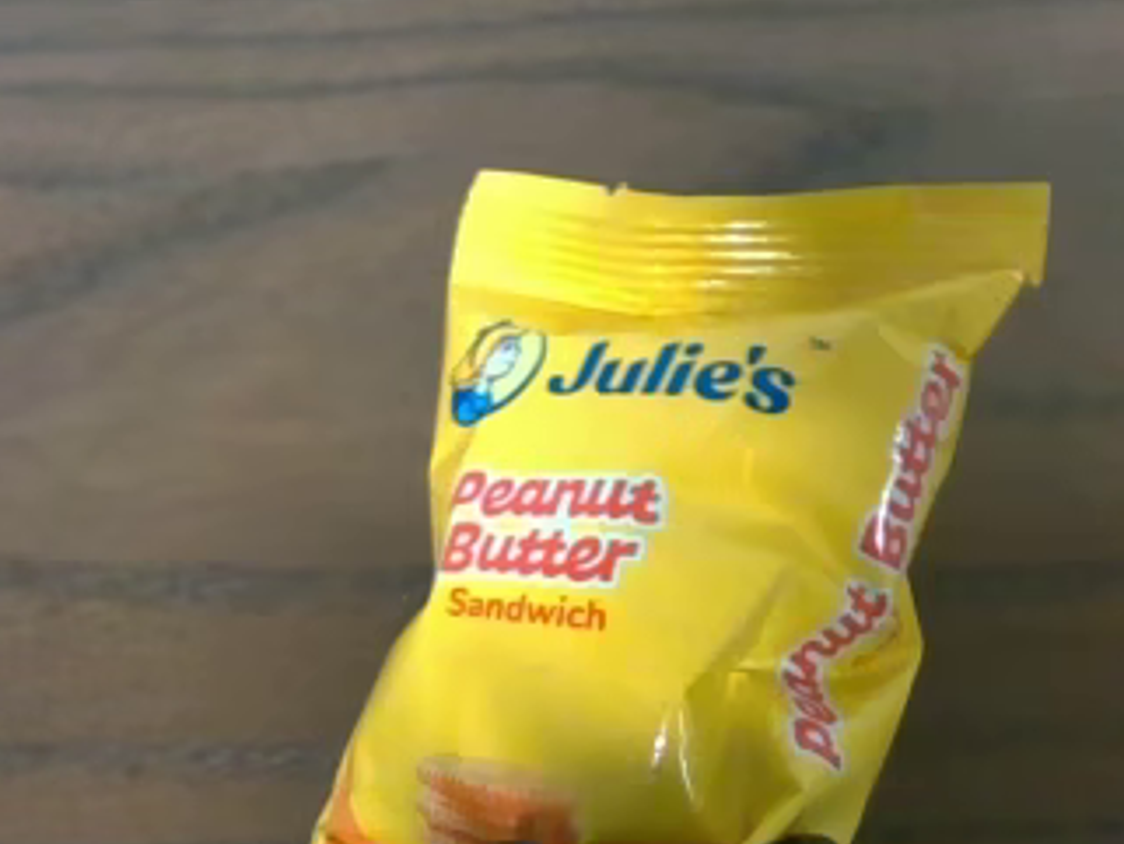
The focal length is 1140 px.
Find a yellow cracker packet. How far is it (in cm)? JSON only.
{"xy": [642, 688], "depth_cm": 8.6}
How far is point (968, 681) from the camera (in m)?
0.124
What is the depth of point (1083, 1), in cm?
16.2
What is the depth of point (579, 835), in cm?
8.4
